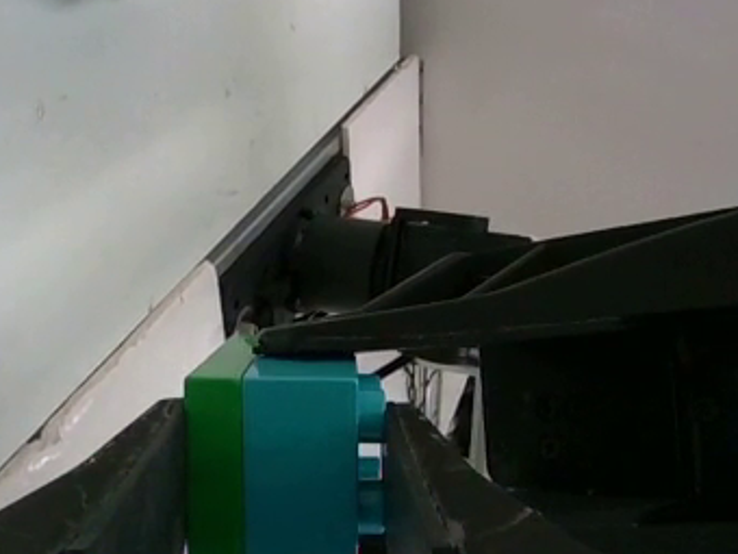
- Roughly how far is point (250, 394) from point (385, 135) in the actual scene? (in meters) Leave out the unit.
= 0.579
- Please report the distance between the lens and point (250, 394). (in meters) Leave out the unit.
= 0.139
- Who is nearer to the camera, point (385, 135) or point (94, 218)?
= point (94, 218)
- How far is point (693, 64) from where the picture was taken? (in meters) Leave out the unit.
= 0.691
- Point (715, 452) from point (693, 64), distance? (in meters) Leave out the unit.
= 0.576
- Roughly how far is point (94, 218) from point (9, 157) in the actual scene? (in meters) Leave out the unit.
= 0.057
